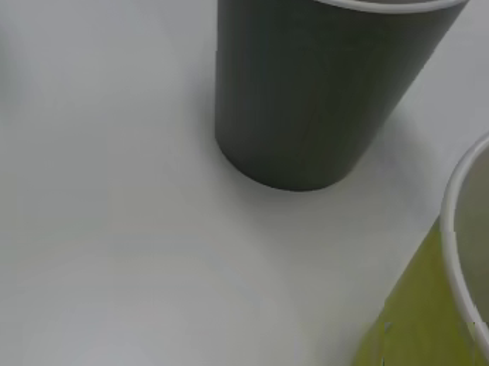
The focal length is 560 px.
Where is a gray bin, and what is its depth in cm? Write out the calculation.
Location: (322, 89)
Opposite edges: (216, 18), (457, 18)
Apparent span = 457 - 216 = 241 px
Physical span ≈ 17.6 cm
Depth = focal length × physical span / apparent span = 560 × 17.6 / 241 = 40.9 cm
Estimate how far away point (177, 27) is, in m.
0.66
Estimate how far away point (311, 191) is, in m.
0.55
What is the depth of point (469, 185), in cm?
30.0
